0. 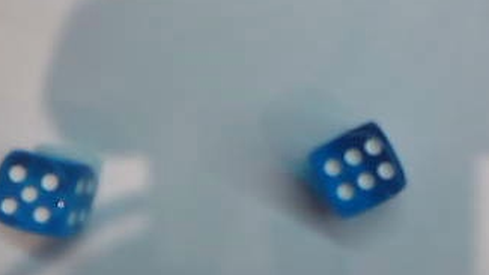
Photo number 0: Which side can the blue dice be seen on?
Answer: right
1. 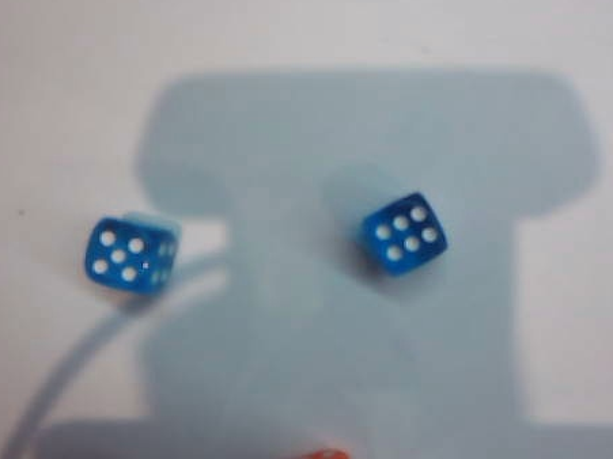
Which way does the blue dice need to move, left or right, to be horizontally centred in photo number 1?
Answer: left
